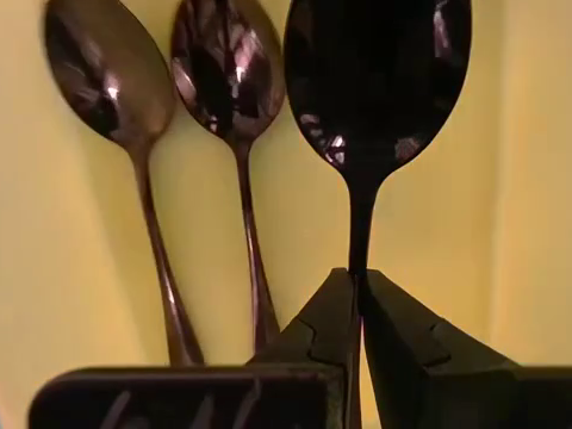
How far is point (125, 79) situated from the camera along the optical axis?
0.13 meters

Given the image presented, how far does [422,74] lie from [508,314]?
150mm

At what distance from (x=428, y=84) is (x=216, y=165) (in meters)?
0.09

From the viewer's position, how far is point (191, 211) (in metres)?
0.16

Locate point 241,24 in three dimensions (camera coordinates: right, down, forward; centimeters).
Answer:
(-1.3, -5.8, 12.0)

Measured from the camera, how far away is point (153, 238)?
0.16 meters

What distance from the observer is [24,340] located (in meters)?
0.18

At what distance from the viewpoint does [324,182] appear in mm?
156

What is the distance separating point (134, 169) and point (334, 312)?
0.349 ft

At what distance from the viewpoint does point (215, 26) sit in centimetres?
12.0

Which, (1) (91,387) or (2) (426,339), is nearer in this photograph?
(1) (91,387)

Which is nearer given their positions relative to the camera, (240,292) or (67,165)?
(67,165)

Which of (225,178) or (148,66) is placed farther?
(225,178)

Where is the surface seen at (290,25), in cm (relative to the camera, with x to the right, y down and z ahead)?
(0.1, -4.0, 8.1)

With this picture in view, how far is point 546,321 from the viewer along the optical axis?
0.18 meters

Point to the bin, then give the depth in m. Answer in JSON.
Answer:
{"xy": [437, 227], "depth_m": 0.164}

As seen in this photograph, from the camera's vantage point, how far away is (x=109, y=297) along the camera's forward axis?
0.17m

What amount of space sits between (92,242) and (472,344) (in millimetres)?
148
